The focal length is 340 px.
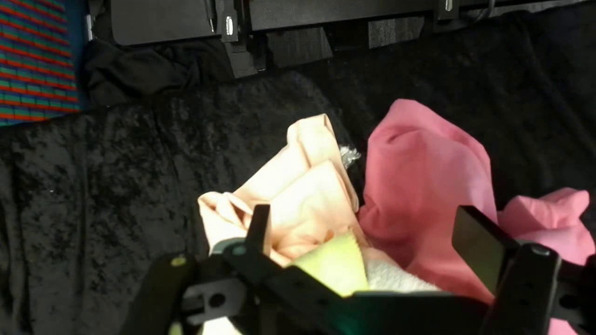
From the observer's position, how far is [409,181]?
27.2 centimetres

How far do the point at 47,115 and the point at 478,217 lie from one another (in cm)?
137.1

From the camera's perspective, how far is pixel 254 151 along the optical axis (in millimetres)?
333

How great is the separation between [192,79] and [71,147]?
960 millimetres

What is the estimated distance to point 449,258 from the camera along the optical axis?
0.228 m

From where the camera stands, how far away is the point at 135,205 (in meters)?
0.366

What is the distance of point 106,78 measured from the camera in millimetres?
1314

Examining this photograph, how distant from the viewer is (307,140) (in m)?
0.316

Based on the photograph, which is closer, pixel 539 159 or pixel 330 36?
pixel 539 159

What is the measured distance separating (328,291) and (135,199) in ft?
1.092

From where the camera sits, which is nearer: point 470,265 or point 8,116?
point 470,265

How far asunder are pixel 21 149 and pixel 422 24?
483mm

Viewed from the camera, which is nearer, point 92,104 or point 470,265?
point 470,265

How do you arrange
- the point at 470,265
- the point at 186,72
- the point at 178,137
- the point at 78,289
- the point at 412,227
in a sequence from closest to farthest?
the point at 470,265 → the point at 412,227 → the point at 178,137 → the point at 78,289 → the point at 186,72

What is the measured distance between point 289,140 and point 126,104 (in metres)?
0.184

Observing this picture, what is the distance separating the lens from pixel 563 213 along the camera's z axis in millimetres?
252

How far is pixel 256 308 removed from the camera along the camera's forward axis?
0.327 ft

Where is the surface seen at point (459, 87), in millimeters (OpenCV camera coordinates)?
(137, -71, 294)

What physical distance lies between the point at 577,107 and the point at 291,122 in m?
0.237

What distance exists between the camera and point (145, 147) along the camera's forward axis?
0.360m

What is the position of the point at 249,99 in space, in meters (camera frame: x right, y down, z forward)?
(-0.049, -0.069, 0.333)

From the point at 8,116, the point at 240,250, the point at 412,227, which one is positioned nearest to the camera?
the point at 240,250

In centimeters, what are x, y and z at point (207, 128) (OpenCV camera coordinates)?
(-9.3, -4.2, 34.4)
